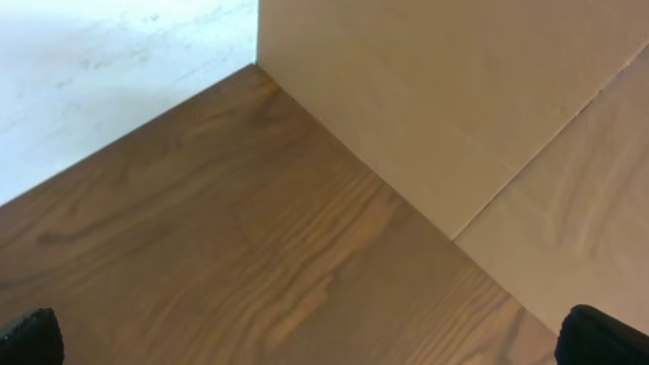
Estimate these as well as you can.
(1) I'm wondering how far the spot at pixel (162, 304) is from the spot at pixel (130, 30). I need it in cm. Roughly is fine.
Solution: 32
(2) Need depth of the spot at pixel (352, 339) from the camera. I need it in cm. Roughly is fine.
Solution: 52
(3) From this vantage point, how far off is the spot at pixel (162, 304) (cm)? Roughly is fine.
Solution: 51
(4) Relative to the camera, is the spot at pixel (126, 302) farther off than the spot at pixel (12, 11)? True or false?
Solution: true
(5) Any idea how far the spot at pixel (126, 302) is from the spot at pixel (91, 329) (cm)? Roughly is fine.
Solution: 4
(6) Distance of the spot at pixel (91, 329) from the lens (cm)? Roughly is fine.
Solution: 48
